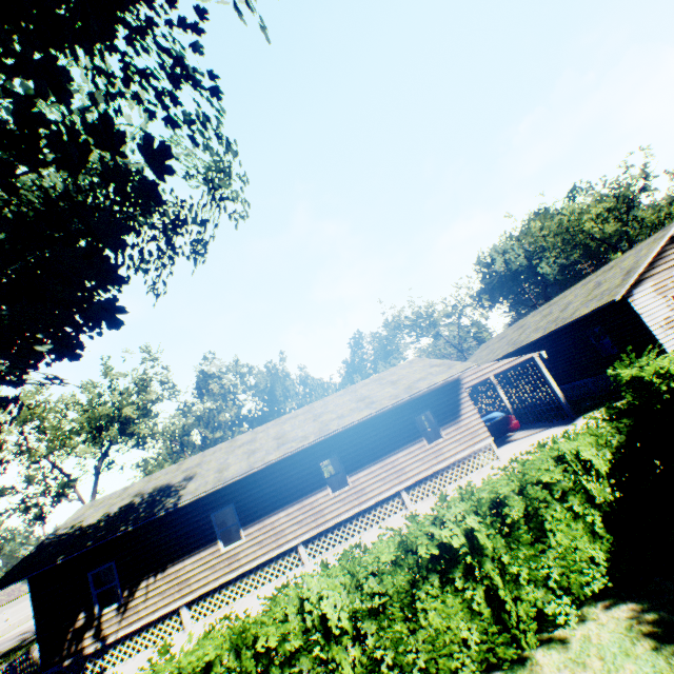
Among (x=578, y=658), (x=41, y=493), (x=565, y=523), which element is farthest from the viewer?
(x=41, y=493)

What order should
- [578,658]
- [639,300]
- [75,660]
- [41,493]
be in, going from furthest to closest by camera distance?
[41,493] > [639,300] > [75,660] > [578,658]

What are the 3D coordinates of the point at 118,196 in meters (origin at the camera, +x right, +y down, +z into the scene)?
(-7.35, -4.73, 11.34)

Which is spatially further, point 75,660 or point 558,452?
point 75,660

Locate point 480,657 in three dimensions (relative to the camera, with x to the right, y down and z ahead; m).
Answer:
(2.32, 5.17, 5.43)

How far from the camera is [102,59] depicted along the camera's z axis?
564 centimetres

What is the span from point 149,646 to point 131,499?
583 centimetres

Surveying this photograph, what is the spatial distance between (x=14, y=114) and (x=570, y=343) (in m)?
24.9

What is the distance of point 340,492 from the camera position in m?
15.1

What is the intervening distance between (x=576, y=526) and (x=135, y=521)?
579 inches

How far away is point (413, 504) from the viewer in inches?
601

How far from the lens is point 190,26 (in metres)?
4.55

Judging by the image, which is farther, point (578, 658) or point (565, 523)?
point (565, 523)

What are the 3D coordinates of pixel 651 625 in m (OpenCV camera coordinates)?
(4.38, 4.02, 4.70)

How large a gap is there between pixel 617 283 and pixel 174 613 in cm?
2488

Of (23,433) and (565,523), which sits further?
(23,433)

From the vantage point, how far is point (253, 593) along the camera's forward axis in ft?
45.0

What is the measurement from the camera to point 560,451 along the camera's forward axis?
6754 millimetres

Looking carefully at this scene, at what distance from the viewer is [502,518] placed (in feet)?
18.7

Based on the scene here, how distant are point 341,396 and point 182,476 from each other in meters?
9.28

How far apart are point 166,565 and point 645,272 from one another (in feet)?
85.2

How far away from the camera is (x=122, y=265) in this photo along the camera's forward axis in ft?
39.5

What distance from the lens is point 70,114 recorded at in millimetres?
4582
